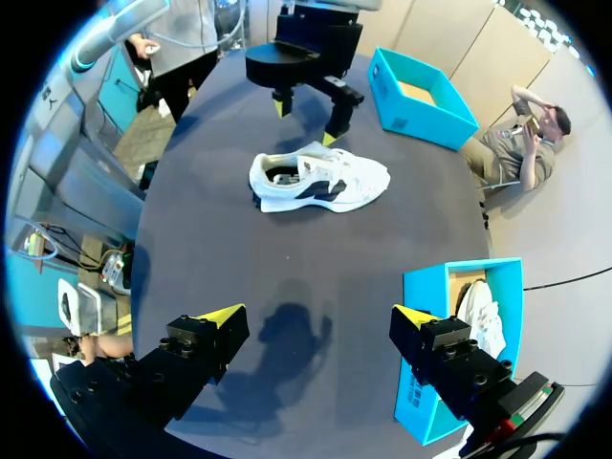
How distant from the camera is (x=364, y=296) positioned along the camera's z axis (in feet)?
1.257

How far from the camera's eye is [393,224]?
1.419 feet

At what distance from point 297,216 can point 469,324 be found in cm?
46.4

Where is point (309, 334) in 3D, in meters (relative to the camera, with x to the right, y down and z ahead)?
(-0.019, 0.189, 0.353)

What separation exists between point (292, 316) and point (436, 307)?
0.261m

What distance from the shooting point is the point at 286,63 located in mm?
116

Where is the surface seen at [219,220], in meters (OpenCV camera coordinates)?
(-0.212, -0.032, 0.391)

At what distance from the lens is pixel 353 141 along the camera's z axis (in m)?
0.485

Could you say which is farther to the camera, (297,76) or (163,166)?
(163,166)

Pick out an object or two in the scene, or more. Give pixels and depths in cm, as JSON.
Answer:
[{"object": "shoe", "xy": [320, 179], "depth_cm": 34.0}]

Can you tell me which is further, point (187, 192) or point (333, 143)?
point (333, 143)

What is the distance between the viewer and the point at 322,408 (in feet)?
1.007

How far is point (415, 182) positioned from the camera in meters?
0.474

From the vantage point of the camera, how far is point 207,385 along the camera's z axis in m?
0.290

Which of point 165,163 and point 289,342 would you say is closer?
point 289,342

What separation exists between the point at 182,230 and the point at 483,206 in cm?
203.2

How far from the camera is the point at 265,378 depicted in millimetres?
316

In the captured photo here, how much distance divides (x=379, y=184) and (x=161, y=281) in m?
0.522
